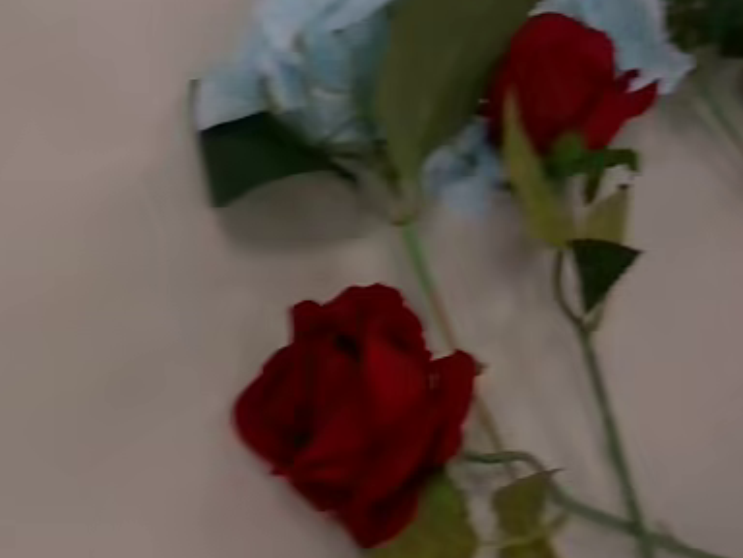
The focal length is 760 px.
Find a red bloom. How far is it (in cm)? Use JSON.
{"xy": [356, 407], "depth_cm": 25.7}
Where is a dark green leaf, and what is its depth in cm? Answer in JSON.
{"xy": [440, 541], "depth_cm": 30.8}
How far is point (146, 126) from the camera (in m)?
0.35
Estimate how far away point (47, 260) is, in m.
0.31
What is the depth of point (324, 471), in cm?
26.3
